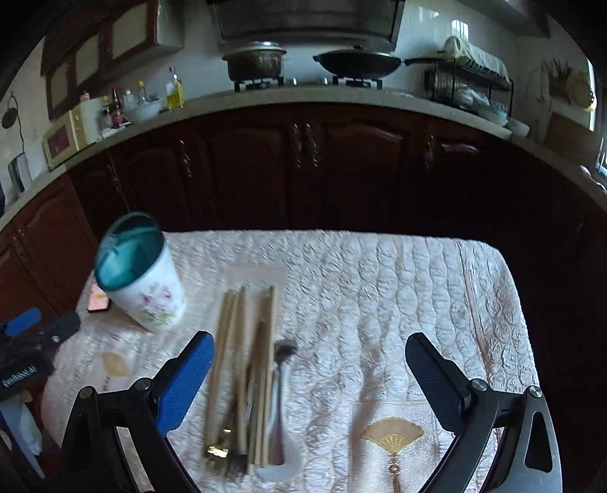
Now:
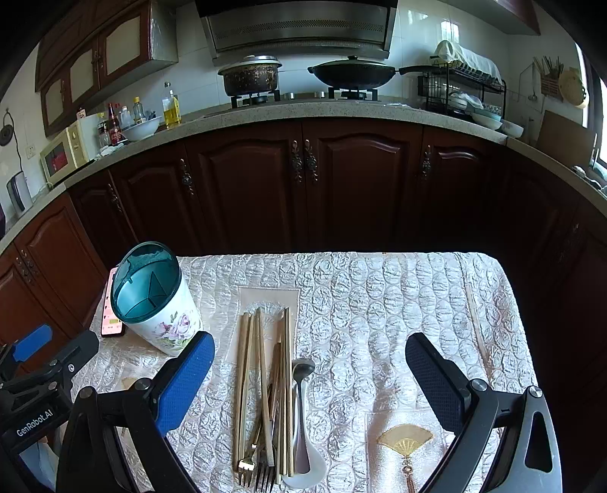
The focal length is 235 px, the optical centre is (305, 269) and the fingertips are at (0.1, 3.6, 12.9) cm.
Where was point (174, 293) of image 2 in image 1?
[156, 263]
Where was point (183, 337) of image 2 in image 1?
[164, 311]
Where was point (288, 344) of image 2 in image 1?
[272, 324]
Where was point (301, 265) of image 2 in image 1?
[291, 242]
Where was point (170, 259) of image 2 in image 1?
[156, 230]
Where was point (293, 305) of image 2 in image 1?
[280, 284]
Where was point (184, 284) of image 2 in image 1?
[168, 255]
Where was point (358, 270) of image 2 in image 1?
[350, 249]
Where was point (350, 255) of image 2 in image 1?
[342, 234]
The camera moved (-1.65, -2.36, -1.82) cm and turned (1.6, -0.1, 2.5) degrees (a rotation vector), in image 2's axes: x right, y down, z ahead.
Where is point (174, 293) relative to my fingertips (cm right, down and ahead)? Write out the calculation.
Same point in image 1: (156, 263)
Lens distortion: too large to triangulate
Estimated depth ~ 25.5 cm
Right of the camera ~ -16.2 cm
Down from the camera ~ 3.0 cm
From the fingertips = (right, down, depth) - fingertips = (-16.2, 3.0, 25.5) - (0.1, 3.6, 12.9) = (-16.3, -0.6, 12.6) cm
If I closed now, would that point be between the fingertips? no
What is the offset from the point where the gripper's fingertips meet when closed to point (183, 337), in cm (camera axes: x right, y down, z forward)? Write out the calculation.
Same point in image 1: (164, 311)
Lens distortion: too large to triangulate
Estimated depth ~ 29.4 cm
Right of the camera ~ -17.5 cm
Down from the camera ~ 9.7 cm
From the fingertips = (right, down, depth) - fingertips = (-17.5, 9.7, 29.4) - (0.1, 3.6, 12.9) = (-17.6, 6.1, 16.5) cm
If I closed now, would that point be between the fingertips? no
